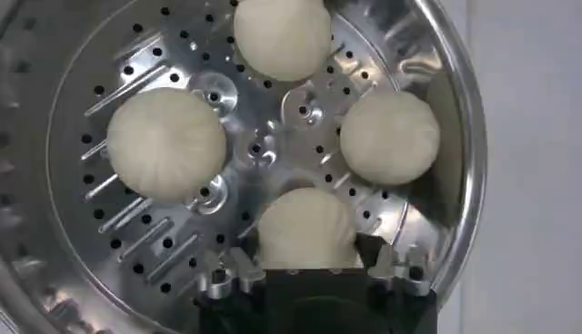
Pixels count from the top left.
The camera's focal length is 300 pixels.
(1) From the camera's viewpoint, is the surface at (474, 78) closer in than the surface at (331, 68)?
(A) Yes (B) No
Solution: A
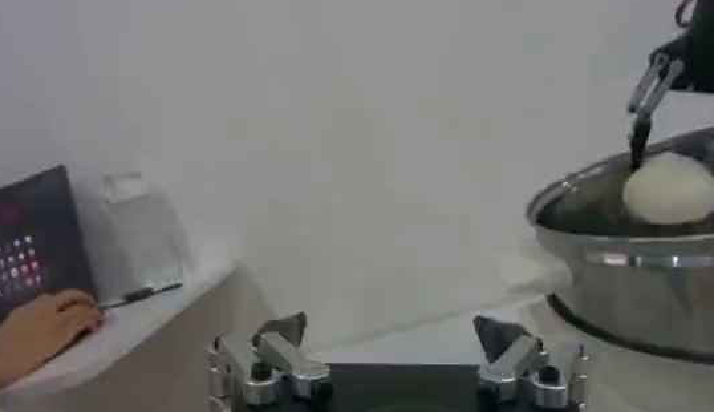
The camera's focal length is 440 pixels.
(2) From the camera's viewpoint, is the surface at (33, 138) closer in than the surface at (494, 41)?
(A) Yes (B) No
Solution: B
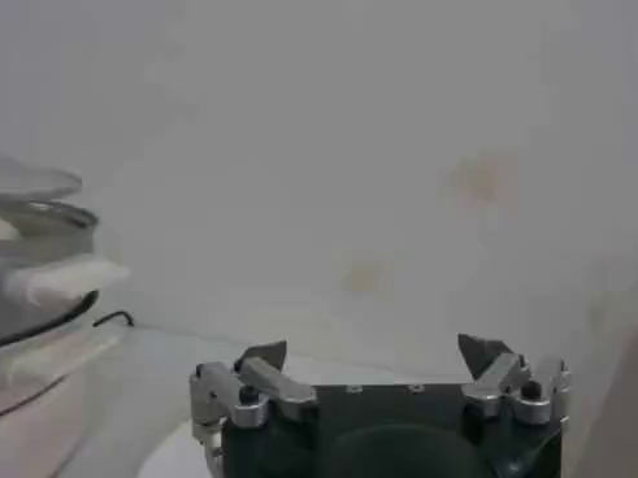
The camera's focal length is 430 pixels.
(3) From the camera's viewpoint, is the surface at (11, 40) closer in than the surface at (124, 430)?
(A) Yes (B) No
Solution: B
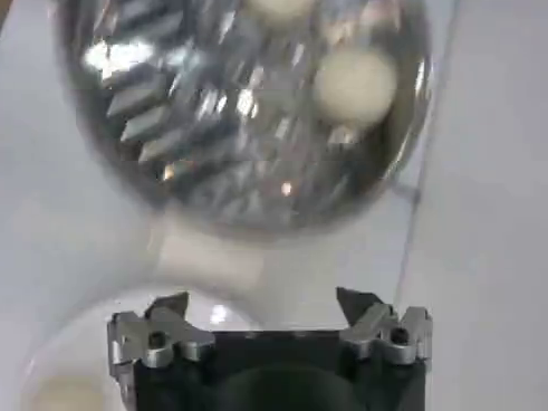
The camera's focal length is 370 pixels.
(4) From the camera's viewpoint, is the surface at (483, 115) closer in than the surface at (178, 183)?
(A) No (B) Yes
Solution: A
